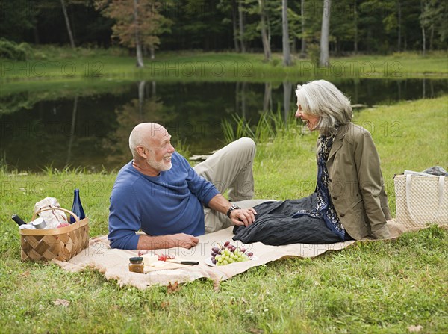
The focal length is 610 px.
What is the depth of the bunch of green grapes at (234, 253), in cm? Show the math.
Opposite edges: (211, 261), (253, 252)
Actual size ≈ 33.4 cm
Apparent size = sqrt((253 - 211)^2 + (261 - 252)^2) = 43 px
Depth = focal length * actual size / apparent size = 610 * 33.4 / 43 = 473.8 cm
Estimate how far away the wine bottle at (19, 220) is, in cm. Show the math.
Opposite edges: (12, 214), (23, 224)
Actual size ≈ 11.9 cm
Apparent size = sqrt((23 - 12)^2 + (224 - 214)^2) = 15 px
Depth = focal length * actual size / apparent size = 610 * 11.9 / 15 = 483.9 cm
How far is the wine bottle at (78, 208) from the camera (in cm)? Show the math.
Opposite edges: (77, 188), (72, 223)
Actual size ≈ 31.2 cm
Apparent size = sqrt((77 - 72)^2 + (223 - 188)^2) = 35 px
Depth = focal length * actual size / apparent size = 610 * 31.2 / 35 = 543.8 cm
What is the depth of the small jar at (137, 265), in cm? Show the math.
Opposite edges: (137, 256), (137, 273)
Actual size ≈ 12.3 cm
Apparent size = 273 - 256 = 17 px
Depth = focal length * actual size / apparent size = 610 * 12.3 / 17 = 441.4 cm
